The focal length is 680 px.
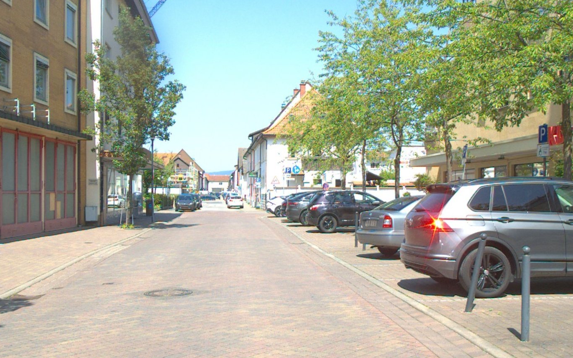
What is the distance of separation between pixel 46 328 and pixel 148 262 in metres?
7.26

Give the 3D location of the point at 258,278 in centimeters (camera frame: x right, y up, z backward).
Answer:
(-52, -175, -1234)

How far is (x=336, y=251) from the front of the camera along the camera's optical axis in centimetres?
1871

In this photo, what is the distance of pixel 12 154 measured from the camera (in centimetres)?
2209

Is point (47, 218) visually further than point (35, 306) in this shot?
Yes

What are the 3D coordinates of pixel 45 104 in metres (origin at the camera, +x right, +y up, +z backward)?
(-9.04, 2.65, -24.98)

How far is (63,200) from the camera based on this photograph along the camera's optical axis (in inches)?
1060

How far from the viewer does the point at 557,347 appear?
651 cm

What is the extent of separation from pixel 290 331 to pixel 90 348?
2.17 meters

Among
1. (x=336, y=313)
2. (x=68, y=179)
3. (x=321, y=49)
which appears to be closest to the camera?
(x=336, y=313)

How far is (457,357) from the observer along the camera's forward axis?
21.3ft

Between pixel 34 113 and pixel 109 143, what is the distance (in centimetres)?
521

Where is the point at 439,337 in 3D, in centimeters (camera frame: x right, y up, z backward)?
(164, -162, -729)

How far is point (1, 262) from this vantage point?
14816 millimetres

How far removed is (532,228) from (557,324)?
229 centimetres

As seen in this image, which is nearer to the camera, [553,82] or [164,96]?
[553,82]

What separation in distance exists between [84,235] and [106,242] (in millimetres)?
3697

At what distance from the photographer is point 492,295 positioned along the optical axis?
9.56 metres

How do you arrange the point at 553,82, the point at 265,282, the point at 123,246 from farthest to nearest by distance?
the point at 123,246 > the point at 553,82 > the point at 265,282

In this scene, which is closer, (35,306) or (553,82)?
(35,306)

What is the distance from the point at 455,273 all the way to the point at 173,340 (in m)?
4.34

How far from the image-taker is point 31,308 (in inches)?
377

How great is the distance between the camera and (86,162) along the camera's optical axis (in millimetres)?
30082
